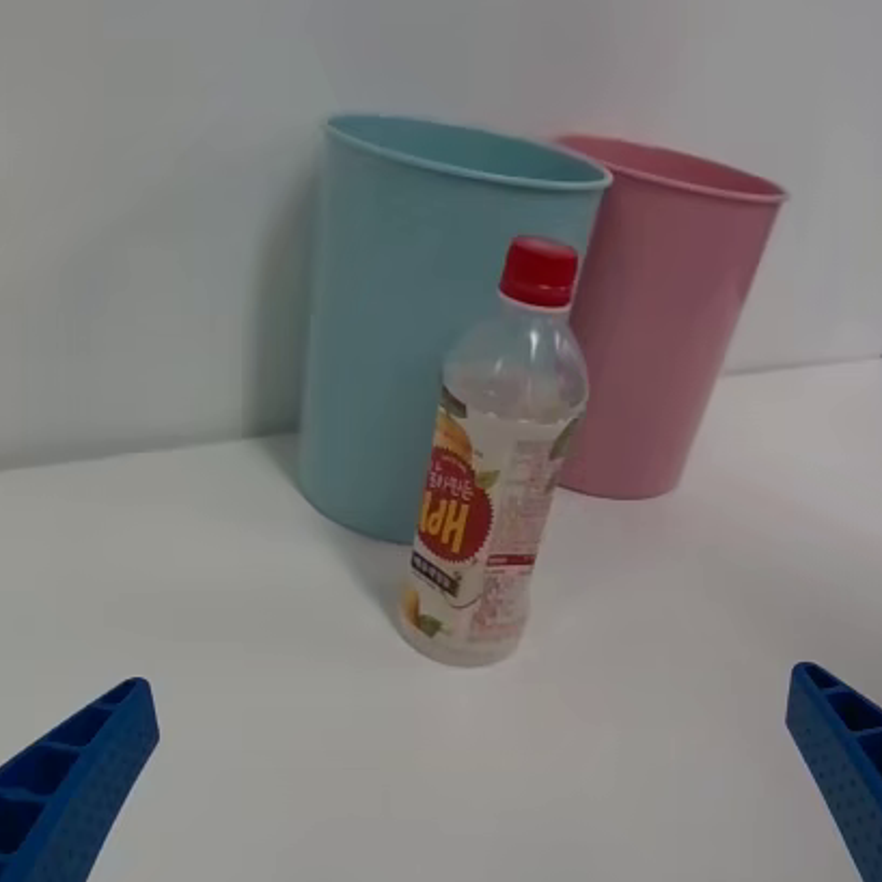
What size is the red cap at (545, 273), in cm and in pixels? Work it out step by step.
True size ≈ 3.0 cm
Opposite edges: (504, 264), (573, 280)
Size in pixels = √((573 - 504)² + (280 - 264)²) = 71 px
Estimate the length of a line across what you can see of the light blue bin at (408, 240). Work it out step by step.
True size ≈ 26.6 cm
Opposite edges: (403, 540), (472, 129)
Size in pixels = √((472 - 403)² + (540 - 129)²) = 417 px
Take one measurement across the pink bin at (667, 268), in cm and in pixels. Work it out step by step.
True size ≈ 25.5 cm
Opposite edges: (673, 152), (673, 486)
Size in pixels = 486 - 152 = 334 px
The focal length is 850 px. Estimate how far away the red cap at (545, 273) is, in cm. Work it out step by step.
Distance from the camera = focal length × true size / size in pixels = 850 × 3.0 / 71 = 35.9 cm
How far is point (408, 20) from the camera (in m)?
0.513
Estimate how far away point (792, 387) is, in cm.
90.0
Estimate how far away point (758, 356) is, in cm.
89.9
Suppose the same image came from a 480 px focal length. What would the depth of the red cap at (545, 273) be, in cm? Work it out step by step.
Distance from the camera = focal length × true size / size in pixels = 480 × 3.0 / 71 = 20.3 cm
